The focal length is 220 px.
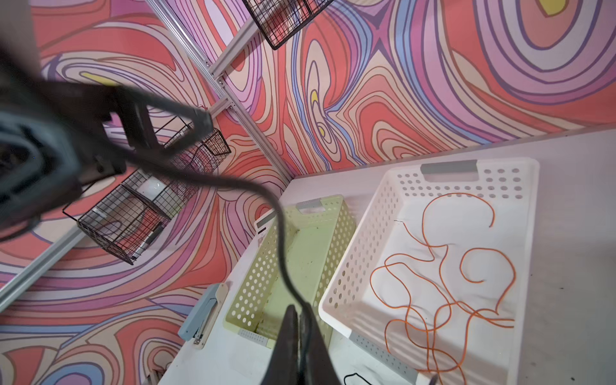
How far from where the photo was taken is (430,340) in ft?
0.932

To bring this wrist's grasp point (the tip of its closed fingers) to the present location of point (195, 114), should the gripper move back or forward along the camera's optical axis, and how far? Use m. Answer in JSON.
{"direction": "forward", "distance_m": 0.070}

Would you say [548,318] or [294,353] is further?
[548,318]

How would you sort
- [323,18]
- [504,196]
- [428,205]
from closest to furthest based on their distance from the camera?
[504,196] → [428,205] → [323,18]

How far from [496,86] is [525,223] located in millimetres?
247

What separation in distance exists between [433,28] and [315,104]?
1.033 ft

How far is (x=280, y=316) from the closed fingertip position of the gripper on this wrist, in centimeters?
41.5

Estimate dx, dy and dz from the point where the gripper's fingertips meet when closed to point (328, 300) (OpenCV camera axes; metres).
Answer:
(0.052, 0.105, 0.236)

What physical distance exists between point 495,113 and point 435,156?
132 millimetres

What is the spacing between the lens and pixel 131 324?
1.912 feet

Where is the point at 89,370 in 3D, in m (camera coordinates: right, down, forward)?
(-0.501, 0.408, 0.523)

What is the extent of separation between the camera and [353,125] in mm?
616

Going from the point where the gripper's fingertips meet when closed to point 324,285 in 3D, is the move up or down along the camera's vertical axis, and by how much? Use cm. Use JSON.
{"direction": "down", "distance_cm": 9.7}

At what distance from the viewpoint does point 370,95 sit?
535 millimetres

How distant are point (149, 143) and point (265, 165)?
70.2cm

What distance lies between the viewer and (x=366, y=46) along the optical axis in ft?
1.541

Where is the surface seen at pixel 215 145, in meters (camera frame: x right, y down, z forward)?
(-0.270, -0.144, 0.726)

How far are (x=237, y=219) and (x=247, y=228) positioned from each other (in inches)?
2.09

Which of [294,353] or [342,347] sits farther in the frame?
[342,347]

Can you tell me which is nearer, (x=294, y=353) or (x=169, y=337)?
(x=294, y=353)

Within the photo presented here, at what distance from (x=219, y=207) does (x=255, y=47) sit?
1.587ft

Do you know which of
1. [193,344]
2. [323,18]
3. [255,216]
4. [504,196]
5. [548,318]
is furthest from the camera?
[255,216]

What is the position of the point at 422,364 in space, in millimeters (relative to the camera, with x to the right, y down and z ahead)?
(161, 206, 273)

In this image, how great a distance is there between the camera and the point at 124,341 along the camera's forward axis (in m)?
0.570

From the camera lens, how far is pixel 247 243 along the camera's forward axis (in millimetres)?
814

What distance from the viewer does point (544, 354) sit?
0.738 ft

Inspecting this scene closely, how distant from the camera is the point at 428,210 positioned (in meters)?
0.409
